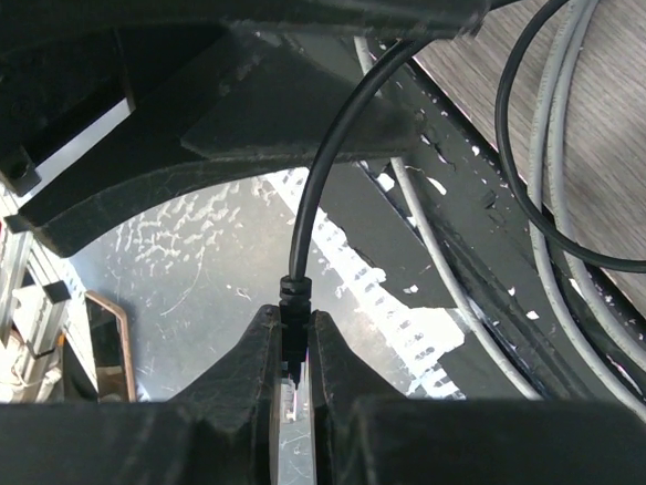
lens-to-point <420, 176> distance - 283 millimetres
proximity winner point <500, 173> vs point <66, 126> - point <66, 126>
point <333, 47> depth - 298 millimetres
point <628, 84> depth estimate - 215 millimetres
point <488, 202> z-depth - 264 millimetres
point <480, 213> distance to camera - 267 millimetres
